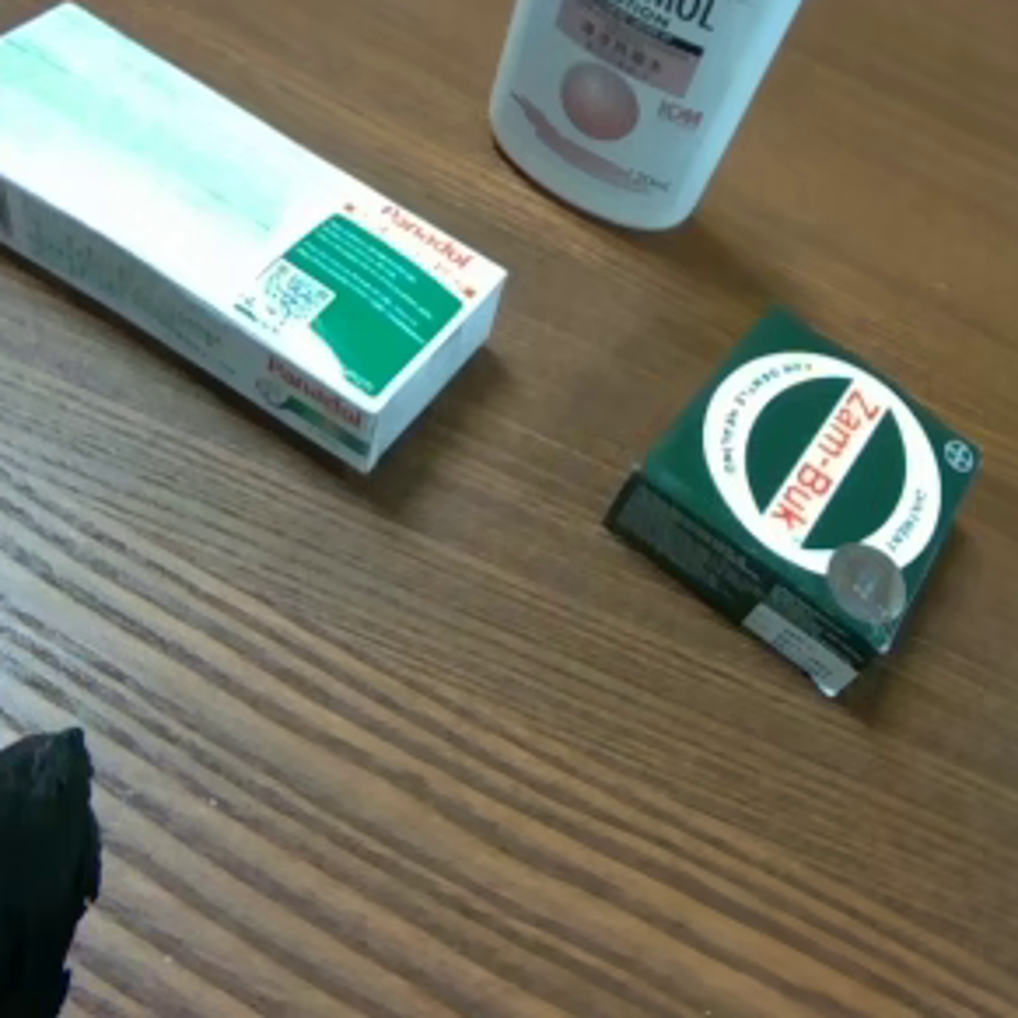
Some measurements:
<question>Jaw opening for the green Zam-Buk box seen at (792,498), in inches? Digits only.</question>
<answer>2.4</answer>
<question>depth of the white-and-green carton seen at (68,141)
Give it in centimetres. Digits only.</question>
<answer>23.2</answer>
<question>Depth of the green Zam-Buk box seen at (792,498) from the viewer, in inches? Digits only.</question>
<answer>9.4</answer>
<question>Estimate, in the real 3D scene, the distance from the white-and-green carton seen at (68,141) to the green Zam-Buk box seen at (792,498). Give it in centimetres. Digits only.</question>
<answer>16.7</answer>
